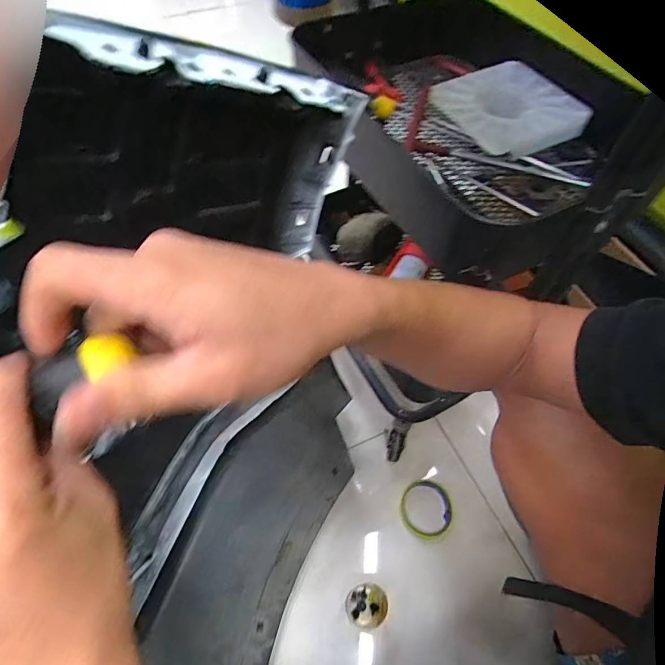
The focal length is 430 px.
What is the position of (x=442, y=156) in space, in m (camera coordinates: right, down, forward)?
(0.133, -0.212, 0.513)

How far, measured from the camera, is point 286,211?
461 mm

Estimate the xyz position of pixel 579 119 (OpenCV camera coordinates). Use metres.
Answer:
(0.299, -0.258, 0.515)

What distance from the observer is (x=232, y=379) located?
0.184 metres

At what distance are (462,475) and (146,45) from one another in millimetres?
709

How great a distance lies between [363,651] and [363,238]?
0.660 m

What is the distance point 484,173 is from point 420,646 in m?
0.661

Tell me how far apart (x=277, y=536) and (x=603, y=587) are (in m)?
0.420

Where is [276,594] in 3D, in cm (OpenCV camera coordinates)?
(-8.0, 37.4, 60.8)

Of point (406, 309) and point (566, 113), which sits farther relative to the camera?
point (566, 113)

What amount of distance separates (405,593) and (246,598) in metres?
0.241

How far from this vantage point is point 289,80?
1.145 feet

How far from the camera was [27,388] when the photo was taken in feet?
0.610

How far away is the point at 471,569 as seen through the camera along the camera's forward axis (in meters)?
0.668

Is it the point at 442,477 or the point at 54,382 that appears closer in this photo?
the point at 54,382

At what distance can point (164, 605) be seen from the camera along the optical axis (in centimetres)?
60.9

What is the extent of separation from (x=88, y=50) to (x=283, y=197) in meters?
0.220

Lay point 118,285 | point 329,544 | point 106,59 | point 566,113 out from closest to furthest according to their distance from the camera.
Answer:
1. point 118,285
2. point 106,59
3. point 566,113
4. point 329,544

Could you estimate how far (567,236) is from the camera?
1.365ft

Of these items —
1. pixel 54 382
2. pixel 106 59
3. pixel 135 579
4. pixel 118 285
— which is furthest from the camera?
pixel 135 579

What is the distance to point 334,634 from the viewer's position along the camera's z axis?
24.59 inches

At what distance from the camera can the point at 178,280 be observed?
17.5cm

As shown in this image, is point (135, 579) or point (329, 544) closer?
point (135, 579)
